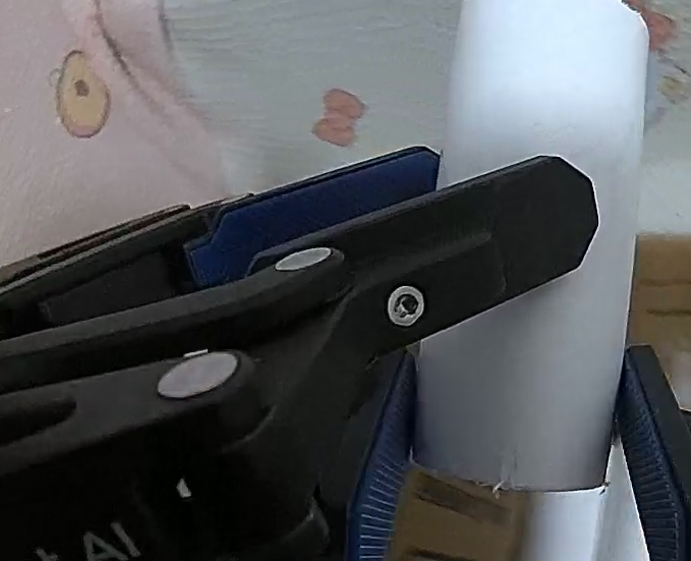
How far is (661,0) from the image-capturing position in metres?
0.262

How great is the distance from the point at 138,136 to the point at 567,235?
518mm

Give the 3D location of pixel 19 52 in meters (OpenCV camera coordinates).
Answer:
(-0.298, -0.179, 0.472)

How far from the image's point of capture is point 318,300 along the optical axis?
0.243ft

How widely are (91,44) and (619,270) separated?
53.0 centimetres

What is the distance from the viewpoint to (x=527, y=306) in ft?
0.326

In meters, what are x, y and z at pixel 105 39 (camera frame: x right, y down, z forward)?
(-0.225, -0.200, 0.502)

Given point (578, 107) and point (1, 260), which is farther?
point (1, 260)

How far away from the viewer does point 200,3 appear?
0.429 m

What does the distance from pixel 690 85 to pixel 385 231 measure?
0.298 m

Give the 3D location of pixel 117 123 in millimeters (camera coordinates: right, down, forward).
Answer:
(-212, -131, 530)

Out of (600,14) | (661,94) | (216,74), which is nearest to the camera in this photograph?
(600,14)

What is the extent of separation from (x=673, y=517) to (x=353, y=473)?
44mm

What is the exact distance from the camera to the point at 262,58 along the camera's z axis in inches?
16.96

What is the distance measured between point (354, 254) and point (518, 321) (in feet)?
0.114

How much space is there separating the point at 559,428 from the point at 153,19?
47.4cm

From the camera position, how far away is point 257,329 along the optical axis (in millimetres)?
73

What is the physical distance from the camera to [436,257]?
3.21 inches

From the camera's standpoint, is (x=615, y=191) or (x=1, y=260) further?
(x=1, y=260)

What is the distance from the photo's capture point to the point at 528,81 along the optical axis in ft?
0.330

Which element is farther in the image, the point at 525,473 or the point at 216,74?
the point at 216,74

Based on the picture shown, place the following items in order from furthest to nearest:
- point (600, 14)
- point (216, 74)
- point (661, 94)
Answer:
point (216, 74) → point (661, 94) → point (600, 14)

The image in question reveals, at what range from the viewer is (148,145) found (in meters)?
0.548
